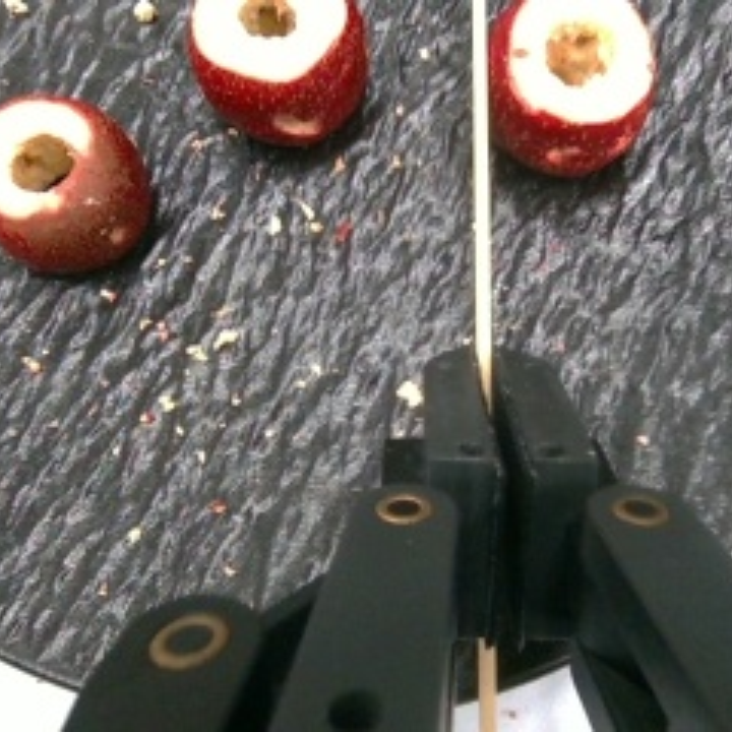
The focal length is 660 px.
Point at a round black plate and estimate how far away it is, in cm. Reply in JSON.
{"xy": [80, 449], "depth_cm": 11.3}
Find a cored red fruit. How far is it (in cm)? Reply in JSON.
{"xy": [50, 169], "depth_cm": 10.9}
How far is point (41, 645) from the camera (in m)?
0.100
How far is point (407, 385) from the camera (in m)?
0.118
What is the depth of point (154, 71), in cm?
13.0
